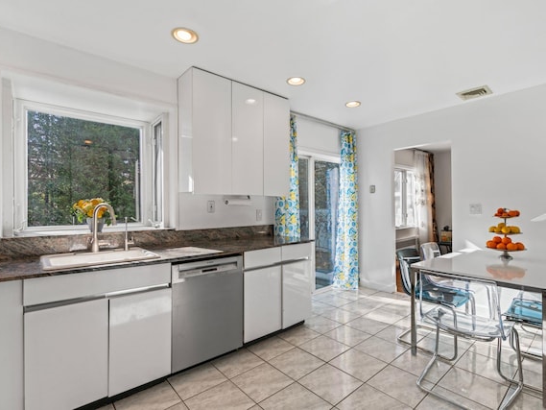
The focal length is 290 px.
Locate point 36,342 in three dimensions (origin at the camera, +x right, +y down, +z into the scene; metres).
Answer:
(-1.28, 0.74, 1.62)

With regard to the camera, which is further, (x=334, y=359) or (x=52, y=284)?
(x=334, y=359)

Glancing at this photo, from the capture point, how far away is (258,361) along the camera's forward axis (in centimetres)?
234

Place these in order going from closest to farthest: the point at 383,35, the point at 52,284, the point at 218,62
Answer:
the point at 52,284
the point at 383,35
the point at 218,62

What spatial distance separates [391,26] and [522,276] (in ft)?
6.22

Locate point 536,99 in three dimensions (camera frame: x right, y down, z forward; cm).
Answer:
(266, -106, 279)

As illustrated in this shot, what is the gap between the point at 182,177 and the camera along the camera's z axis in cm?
265

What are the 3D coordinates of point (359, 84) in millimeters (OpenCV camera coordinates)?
(862, -1192, 2830)

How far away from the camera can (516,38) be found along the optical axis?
6.54 ft

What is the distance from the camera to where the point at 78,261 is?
205cm

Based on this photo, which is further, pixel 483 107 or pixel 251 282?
pixel 483 107

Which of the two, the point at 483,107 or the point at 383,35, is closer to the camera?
the point at 383,35

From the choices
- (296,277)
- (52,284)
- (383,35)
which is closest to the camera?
(52,284)

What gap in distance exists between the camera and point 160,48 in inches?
87.6

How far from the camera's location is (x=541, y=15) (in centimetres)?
175

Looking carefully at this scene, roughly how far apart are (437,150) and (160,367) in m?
6.22

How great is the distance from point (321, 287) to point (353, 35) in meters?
3.23

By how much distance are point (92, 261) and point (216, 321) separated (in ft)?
3.23

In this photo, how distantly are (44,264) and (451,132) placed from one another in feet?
13.4

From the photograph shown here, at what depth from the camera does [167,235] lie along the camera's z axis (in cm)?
271

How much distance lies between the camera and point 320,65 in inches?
96.2

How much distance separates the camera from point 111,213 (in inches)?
88.8

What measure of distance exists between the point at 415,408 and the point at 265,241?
175 cm
